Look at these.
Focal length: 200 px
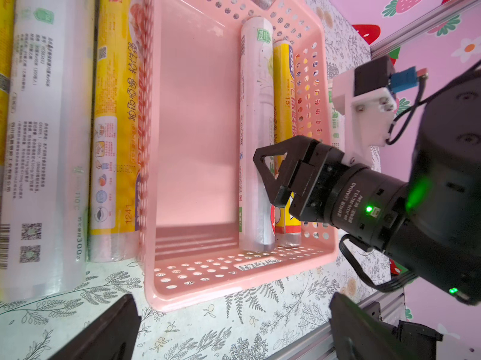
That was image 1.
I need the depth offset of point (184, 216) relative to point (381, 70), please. Something like 6.0 centimeters.
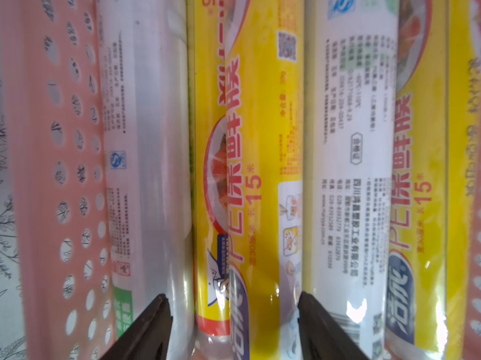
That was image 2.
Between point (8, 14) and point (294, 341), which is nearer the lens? Closer: point (8, 14)
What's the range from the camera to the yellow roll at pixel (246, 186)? Around 9.3 centimeters.
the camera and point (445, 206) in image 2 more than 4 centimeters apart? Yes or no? Yes
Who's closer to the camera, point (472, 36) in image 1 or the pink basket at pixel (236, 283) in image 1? Pretty sure it's the pink basket at pixel (236, 283) in image 1.
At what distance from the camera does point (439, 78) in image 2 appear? It's 9.4 centimeters away.
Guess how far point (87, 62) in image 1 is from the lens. 16.9 centimeters from the camera.
